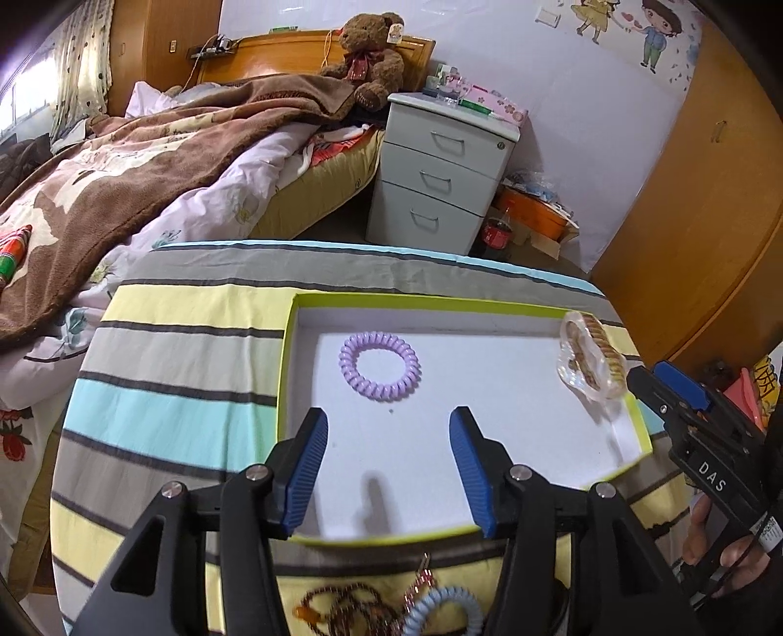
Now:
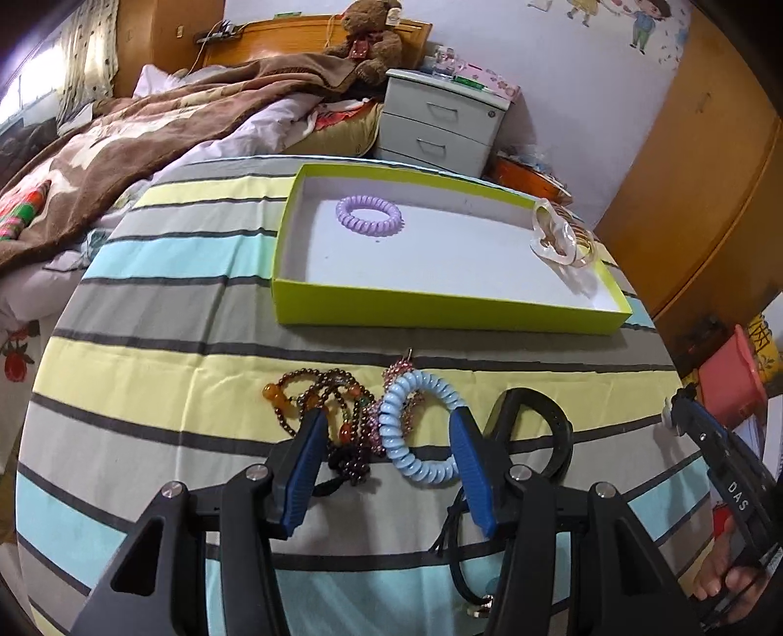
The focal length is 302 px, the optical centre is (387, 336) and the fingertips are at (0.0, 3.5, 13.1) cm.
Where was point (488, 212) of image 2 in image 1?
[514, 328]
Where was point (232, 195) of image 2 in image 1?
[212, 321]
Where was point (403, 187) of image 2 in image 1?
[420, 314]
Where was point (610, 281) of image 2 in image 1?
[634, 408]
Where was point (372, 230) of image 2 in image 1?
[385, 395]
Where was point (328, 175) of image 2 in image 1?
[326, 306]
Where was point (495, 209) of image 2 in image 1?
[522, 325]
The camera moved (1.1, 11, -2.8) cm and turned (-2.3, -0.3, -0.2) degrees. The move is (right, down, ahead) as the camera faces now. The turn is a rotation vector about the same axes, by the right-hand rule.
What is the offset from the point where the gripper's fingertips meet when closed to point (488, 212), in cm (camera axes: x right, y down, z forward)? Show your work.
Match in image 1: (514, 328)
Lens distortion: too large to triangulate
Estimated depth ≈ 27.6 cm
Right of the camera ≈ 10.3 cm
Down from the camera ≈ -12.7 cm
From the fingertips = (right, down, depth) − fingertips = (10.3, -12.7, 27.6) − (0.0, 3.5, 13.1) = (10.3, -16.2, 14.5) cm
Would closing now pinch that exact spot? no
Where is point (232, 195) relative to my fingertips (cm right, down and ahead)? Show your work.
Match in image 1: (212, 321)
Lens distortion: too large to triangulate
Estimated depth ≈ 23.1 cm
Right of the camera ≈ -14.3 cm
Down from the camera ≈ -13.1 cm
From the fingertips = (right, down, depth) − fingertips = (-14.3, -13.1, 23.1) − (0.0, 3.5, 13.1) = (-14.3, -16.6, 10.0) cm
Would closing now pinch that exact spot? no
